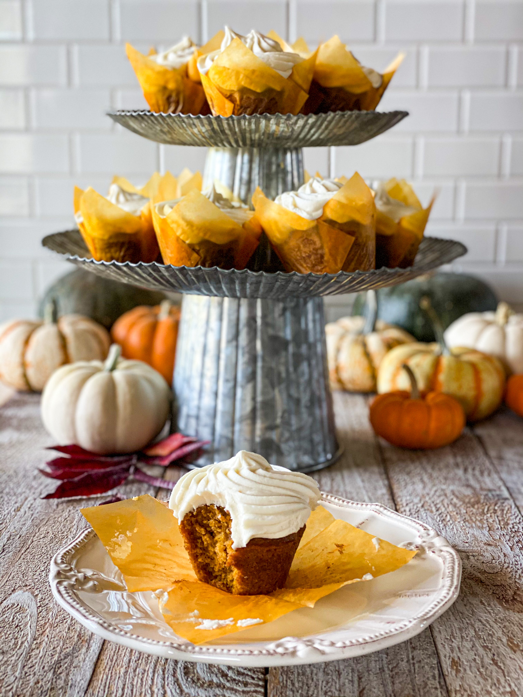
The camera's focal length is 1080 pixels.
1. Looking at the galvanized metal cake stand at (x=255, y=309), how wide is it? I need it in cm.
approx. 29.1 centimetres
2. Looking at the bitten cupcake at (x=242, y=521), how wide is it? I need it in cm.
approx. 6.8 centimetres
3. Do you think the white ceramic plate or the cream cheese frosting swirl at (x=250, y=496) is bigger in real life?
the white ceramic plate
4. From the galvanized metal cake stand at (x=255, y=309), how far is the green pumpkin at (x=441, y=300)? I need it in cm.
approx. 44.1 centimetres
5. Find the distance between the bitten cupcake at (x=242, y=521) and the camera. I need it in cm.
approx. 51.9 centimetres
